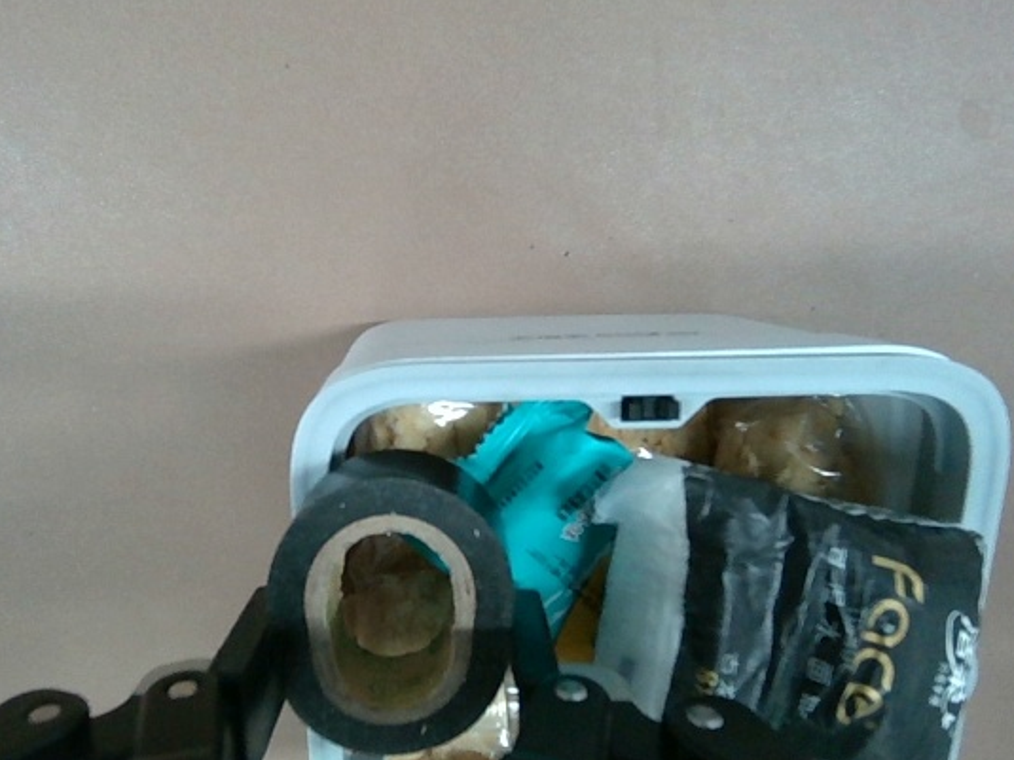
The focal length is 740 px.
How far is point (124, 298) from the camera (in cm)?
25.5
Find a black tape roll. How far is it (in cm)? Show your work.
Pixel: (383, 705)
Edges: (359, 457), (424, 747)
Size in pixels = √((424 − 359)² + (747 − 457)²) = 297 px
Physical size ≈ 5.7 cm
Depth = focal length × physical size / size in pixels = 740 × 5.7 / 297 = 14.2 cm
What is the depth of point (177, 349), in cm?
25.9
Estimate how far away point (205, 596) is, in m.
0.278
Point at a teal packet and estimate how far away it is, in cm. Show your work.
Pixel: (543, 469)
Edges: (502, 417), (600, 557)
Size in pixels = √((600 − 502)² + (557 − 417)²) = 171 px
Physical size ≈ 3.8 cm
Depth = focal length × physical size / size in pixels = 740 × 3.8 / 171 = 16.4 cm
